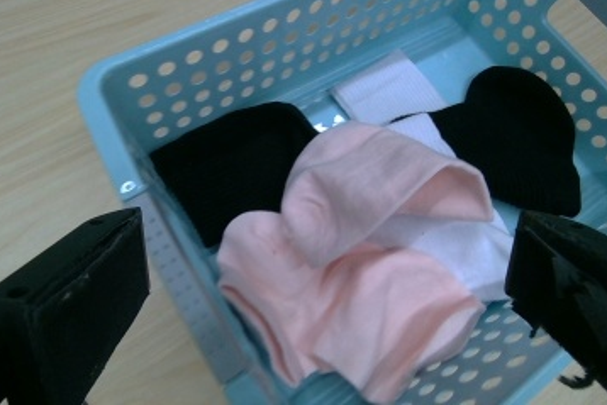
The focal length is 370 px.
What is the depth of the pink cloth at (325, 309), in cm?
18.8
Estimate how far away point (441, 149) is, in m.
0.226
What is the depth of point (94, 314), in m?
0.068
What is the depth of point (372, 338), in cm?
18.6
